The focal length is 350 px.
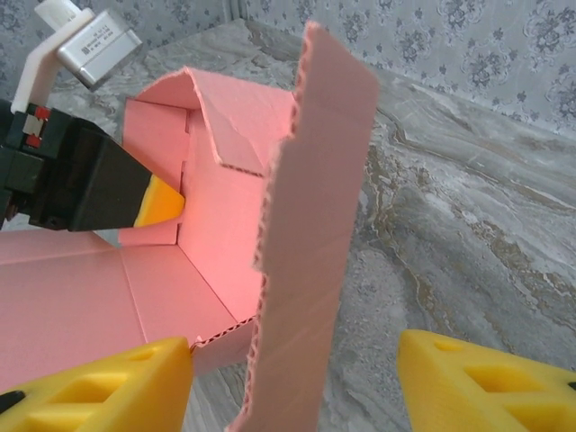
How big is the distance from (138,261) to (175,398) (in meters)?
0.16

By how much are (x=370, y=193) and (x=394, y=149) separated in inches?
3.32

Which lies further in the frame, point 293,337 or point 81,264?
point 81,264

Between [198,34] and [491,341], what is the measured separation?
705 millimetres

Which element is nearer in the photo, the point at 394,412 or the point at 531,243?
the point at 394,412

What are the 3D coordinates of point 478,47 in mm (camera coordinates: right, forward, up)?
(256, 471, 229)

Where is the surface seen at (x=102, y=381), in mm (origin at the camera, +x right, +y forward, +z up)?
(-38, 71, -34)

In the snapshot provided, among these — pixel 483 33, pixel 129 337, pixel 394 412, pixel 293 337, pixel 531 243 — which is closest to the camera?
pixel 293 337

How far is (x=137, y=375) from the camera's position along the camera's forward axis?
0.229ft

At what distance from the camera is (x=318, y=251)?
7.0cm

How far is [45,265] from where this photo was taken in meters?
0.20

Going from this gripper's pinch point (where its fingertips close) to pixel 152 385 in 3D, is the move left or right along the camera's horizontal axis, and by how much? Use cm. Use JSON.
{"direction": "left", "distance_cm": 2.9}

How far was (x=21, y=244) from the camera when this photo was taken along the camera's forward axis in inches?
8.40

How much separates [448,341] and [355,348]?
0.20m

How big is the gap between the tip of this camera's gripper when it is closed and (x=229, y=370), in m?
0.19

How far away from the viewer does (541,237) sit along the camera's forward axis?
0.33 m

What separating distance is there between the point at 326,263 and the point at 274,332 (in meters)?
0.02

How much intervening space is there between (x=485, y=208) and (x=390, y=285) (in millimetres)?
142

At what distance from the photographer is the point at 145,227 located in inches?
9.38

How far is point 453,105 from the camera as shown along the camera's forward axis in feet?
1.58

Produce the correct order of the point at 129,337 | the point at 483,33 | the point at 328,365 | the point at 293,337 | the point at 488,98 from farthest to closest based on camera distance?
1. the point at 488,98
2. the point at 483,33
3. the point at 328,365
4. the point at 129,337
5. the point at 293,337

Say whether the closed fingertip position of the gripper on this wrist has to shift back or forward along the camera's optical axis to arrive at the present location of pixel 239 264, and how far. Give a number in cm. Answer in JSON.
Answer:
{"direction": "forward", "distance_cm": 9.9}

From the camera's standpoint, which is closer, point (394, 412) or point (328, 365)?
point (394, 412)

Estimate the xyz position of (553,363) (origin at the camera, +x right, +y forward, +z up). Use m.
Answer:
(0.191, 0.251, -0.106)

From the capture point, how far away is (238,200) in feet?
0.64

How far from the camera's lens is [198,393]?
0.809 feet

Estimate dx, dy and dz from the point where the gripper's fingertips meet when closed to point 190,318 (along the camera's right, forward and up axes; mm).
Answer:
(-54, 94, -19)
